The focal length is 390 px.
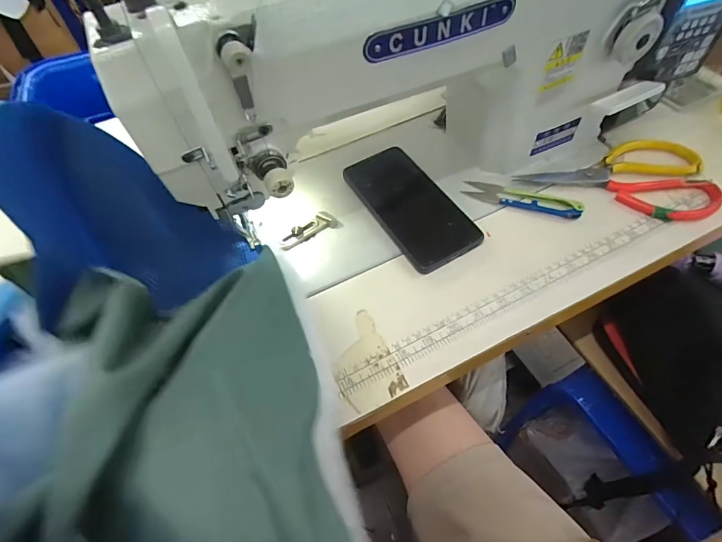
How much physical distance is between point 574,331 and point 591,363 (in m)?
0.047

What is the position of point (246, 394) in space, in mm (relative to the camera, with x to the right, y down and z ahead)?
(-66, 71, 227)

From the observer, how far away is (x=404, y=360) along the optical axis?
33.1 cm

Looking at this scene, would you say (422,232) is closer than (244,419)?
No

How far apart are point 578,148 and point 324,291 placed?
320 mm

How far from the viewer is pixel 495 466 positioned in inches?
17.83

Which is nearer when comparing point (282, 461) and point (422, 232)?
point (282, 461)

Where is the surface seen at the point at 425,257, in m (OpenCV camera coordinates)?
(0.061, -0.013, 0.374)

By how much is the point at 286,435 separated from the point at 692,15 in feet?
1.541

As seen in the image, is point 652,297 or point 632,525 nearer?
point 652,297

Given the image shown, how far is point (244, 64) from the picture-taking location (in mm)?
219

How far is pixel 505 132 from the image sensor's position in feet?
1.301

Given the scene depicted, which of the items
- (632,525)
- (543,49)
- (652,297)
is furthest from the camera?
(632,525)

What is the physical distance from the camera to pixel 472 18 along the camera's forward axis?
10.90 inches

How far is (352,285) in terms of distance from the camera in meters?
0.381

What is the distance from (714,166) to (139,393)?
61.4 cm

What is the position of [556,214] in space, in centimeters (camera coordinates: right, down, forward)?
(19.6, -5.6, 39.6)

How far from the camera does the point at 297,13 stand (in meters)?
0.236

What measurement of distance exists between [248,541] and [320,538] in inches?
1.39

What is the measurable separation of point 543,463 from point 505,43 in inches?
27.00

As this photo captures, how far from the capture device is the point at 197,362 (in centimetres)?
23.3

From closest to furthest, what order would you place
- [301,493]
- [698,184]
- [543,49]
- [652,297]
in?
[301,493], [543,49], [698,184], [652,297]

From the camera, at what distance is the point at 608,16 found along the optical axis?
326 mm
